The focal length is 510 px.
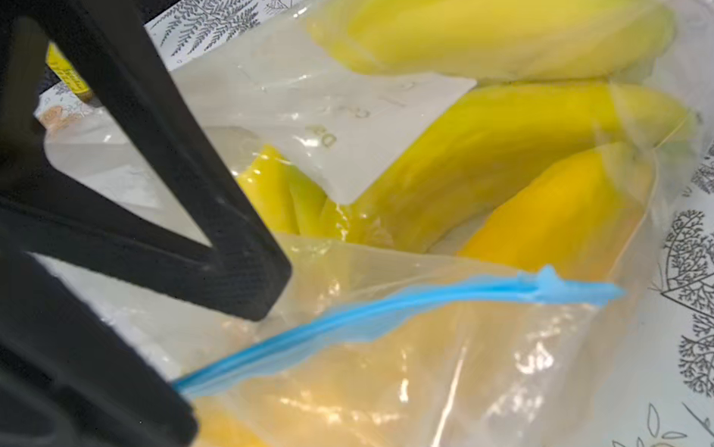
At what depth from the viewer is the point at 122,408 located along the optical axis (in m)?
0.070

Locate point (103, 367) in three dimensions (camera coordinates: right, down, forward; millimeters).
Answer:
(-33, 18, 70)

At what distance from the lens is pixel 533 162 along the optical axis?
0.632ft

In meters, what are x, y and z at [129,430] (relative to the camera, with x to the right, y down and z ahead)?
(-0.032, 0.027, 0.074)

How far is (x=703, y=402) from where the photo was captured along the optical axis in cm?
16.2

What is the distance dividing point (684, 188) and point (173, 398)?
217mm

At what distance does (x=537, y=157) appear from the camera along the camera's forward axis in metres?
0.191

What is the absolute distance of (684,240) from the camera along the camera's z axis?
197mm

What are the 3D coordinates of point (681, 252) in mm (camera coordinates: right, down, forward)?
(132, 11, 194)

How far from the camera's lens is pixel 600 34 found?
0.623 feet

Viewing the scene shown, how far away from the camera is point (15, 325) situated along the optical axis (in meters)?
0.067

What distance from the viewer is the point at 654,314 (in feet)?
0.607

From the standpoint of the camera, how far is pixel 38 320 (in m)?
0.068
